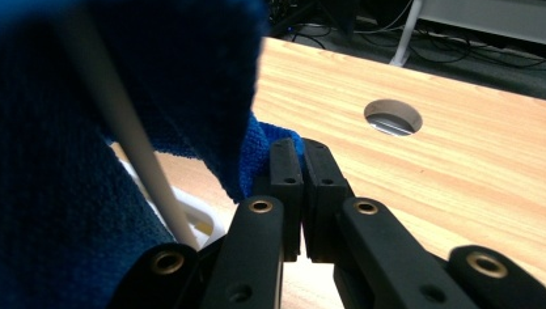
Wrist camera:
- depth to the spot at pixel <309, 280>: 16.1 cm
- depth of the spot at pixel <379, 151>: 22.5 cm
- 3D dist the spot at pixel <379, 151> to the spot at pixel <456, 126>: 7.8 cm
